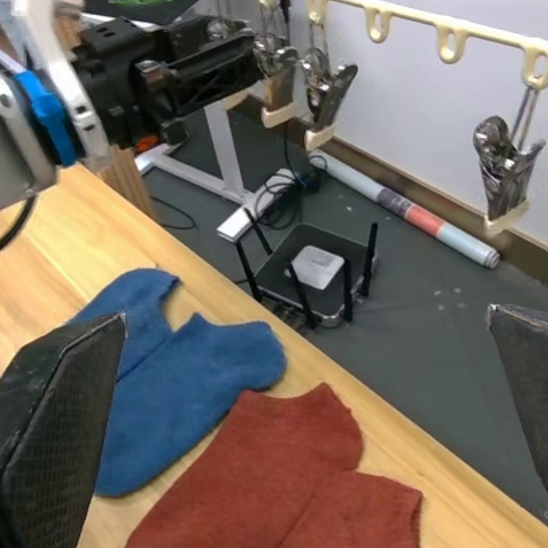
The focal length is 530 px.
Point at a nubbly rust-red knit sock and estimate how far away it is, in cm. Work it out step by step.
Location: (225, 516)
Edge pixels: (195, 460), (280, 540)
Apparent size = √((280 - 195)² + (540 - 460)²) = 117 px
Real size ≈ 7.6 cm
Depth = focal length × real size / apparent size = 530 × 7.6 / 117 = 34.4 cm
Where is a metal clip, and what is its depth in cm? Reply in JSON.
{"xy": [505, 165], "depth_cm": 20.4}
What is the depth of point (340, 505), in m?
0.334
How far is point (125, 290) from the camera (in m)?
0.466
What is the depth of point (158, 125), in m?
0.265
